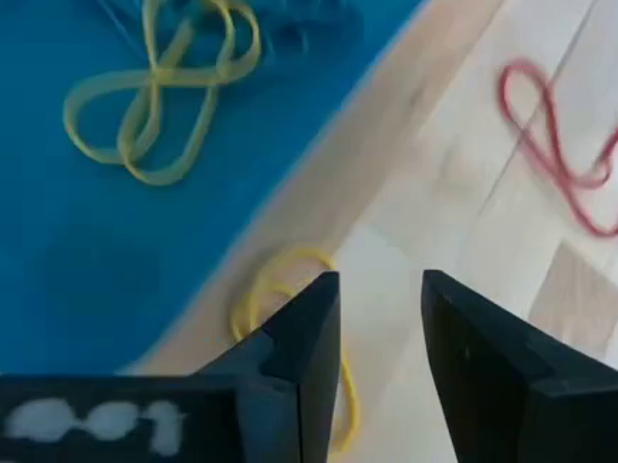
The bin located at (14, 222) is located 4.6 inches from the end effector's fingertips.
